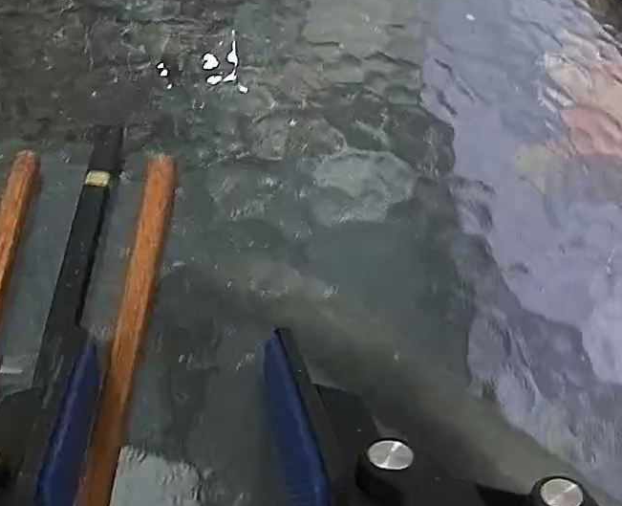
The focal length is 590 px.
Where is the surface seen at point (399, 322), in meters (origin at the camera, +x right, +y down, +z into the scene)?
(0.023, 0.018, 0.152)

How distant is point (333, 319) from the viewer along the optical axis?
0.489 feet

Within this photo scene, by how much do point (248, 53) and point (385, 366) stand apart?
0.121 metres

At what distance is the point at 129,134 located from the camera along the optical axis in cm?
17.0

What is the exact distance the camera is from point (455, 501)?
0.073 meters

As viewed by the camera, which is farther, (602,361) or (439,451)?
(602,361)

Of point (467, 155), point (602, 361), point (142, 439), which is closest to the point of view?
point (142, 439)

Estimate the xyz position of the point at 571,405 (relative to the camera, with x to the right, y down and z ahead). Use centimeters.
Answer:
(7.3, 4.2, 14.7)

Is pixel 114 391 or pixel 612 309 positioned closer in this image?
pixel 114 391

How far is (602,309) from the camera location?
167 millimetres

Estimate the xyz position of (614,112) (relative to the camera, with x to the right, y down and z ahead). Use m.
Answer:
(0.135, -0.055, 0.227)

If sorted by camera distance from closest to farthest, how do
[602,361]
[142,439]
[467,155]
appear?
1. [142,439]
2. [602,361]
3. [467,155]

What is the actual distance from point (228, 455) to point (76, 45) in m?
0.152

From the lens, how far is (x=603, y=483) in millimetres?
136

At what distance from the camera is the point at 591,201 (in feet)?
0.631

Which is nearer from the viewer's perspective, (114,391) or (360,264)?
(114,391)

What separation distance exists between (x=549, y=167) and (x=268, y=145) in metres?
0.102

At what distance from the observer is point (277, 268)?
0.506 ft

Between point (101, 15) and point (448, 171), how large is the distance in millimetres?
141

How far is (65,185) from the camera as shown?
15.6 centimetres

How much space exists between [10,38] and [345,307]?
6.13 inches

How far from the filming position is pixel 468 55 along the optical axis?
8.90 inches
